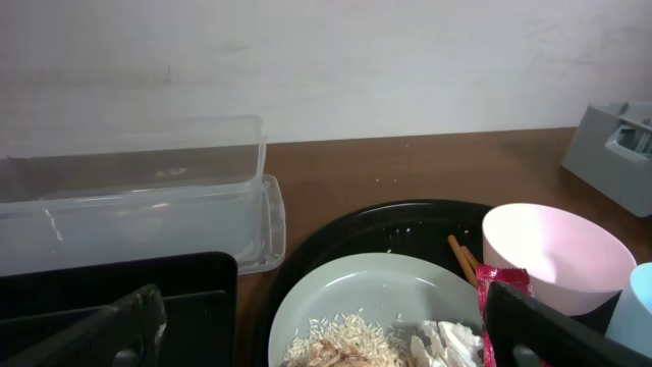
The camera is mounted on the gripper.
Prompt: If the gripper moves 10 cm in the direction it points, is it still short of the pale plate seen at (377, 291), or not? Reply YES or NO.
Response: YES

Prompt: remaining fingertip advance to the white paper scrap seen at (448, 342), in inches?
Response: 3.6 in

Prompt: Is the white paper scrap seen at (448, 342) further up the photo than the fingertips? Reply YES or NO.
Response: NO

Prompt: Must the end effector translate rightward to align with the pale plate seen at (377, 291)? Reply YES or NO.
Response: YES

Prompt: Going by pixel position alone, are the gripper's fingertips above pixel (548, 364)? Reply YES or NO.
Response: YES

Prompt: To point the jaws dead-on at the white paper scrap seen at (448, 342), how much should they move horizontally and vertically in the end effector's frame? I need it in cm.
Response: 8.8 cm right, then 13.3 cm down

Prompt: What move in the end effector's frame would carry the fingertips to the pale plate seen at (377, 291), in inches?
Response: 1.9 in right, then 6.0 in down, then 6.4 in forward

